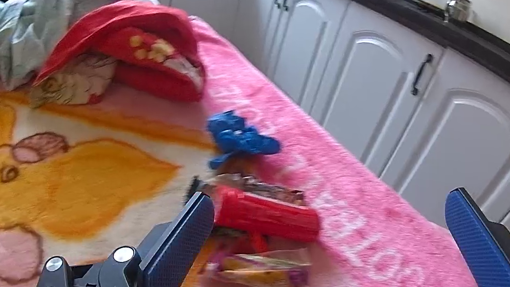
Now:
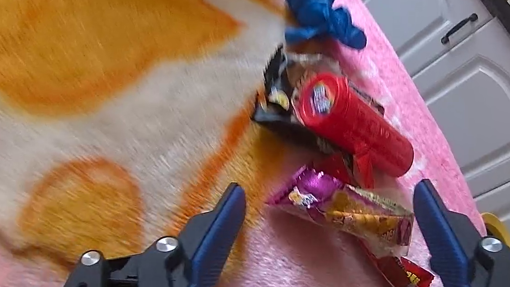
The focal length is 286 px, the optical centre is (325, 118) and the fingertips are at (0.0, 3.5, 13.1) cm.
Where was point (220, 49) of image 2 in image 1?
[165, 188]
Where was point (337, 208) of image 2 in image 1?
[228, 268]
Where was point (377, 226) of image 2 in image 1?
[263, 278]
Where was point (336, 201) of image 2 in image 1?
[226, 264]
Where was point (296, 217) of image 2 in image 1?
[214, 279]
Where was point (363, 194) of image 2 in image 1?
[250, 258]
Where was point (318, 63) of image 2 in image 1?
[222, 179]
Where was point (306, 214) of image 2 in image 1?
[215, 275]
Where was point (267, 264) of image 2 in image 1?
out of view
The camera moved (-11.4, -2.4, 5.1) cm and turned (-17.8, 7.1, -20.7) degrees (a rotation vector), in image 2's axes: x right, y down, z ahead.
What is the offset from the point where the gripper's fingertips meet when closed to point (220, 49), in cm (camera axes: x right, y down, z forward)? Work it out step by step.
In image 1: (165, 188)
Lens distortion: too large to triangulate
Estimated depth ≈ 15.9 cm
Right of the camera ≈ -6.3 cm
Down from the camera ≈ -4.1 cm
From the fingertips = (right, down, depth) - fingertips = (-6.3, -4.1, 15.9) - (0.0, 3.5, 13.1) = (-6.3, -7.6, 2.8) cm
Between the fingers? no
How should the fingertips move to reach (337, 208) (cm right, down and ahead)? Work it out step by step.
In image 1: (228, 268)
Lens distortion: too large to triangulate
Estimated depth ≈ 12.4 cm
Right of the camera ≈ 0.5 cm
Down from the camera ≈ 4.1 cm
From the fingertips = (right, down, depth) - fingertips = (0.5, 4.1, 12.4) - (0.0, 3.5, 13.1) = (0.5, 0.6, -0.7) cm
Between the fingers? yes
